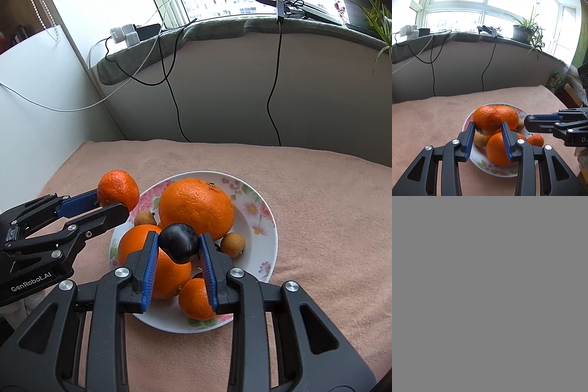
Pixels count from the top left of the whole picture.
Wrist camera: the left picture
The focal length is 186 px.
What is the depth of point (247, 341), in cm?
4.0
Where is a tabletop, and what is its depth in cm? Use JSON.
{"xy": [326, 211], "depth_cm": 16.3}
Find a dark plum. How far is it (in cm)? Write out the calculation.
Position in the image: (180, 242)
Edge pixels: (165, 226), (193, 255)
Apparent size = sqrt((193 - 165)^2 + (255 - 226)^2) = 40 px
Real size ≈ 2.5 cm
Depth = focal length * real size / apparent size = 186 * 2.5 / 40 = 11.6 cm
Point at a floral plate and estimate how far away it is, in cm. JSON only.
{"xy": [268, 237], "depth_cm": 14.9}
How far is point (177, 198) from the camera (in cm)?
15.9
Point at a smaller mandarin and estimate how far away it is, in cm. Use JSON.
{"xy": [195, 298], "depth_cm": 11.7}
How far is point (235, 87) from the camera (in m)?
0.321
